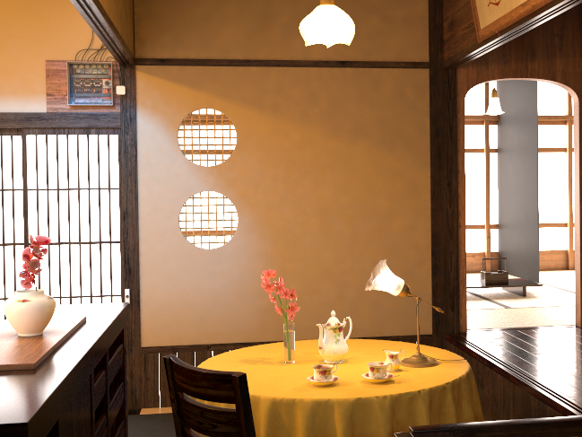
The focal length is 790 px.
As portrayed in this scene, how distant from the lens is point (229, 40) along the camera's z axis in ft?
18.9

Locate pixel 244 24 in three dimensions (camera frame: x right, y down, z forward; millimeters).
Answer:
(-335, -1401, 5772)

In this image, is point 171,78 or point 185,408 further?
point 171,78

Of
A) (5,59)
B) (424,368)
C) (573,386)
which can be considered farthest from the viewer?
(5,59)

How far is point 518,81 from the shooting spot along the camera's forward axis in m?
9.51

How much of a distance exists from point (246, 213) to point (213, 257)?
393 mm

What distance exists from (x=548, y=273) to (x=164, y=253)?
605 cm

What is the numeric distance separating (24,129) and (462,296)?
3387 millimetres

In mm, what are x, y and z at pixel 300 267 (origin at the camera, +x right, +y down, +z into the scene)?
(75, 362, 5859)

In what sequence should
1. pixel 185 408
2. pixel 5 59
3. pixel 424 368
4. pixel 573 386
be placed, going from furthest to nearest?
pixel 5 59
pixel 573 386
pixel 424 368
pixel 185 408

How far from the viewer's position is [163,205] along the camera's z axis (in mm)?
5761

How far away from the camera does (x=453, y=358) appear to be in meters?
3.89

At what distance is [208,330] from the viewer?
19.1ft

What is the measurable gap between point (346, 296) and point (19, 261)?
11.1 feet

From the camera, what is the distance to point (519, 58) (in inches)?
235

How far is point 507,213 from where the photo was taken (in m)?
10.0

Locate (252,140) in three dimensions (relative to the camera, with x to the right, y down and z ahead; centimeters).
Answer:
(-28, -57, 580)

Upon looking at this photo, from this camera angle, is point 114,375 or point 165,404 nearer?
point 114,375

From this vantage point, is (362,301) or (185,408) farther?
(362,301)

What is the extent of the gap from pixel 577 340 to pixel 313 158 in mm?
2308

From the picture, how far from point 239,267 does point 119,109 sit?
141cm

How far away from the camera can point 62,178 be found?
24.8 feet

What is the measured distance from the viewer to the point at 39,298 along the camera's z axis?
3.11 m
